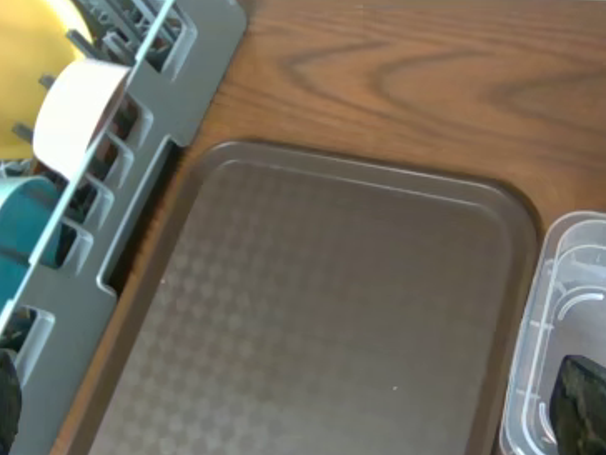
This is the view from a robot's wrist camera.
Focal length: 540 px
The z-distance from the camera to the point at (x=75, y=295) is 436 mm.
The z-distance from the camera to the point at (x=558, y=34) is 444 mm.
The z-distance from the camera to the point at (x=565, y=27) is 445 mm.
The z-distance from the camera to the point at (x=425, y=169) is 436 mm.
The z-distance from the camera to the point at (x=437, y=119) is 450 mm.
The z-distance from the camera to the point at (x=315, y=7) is 534 mm.
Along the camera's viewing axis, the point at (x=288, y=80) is 511 mm out.
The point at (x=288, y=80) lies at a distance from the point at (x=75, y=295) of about 271 mm.
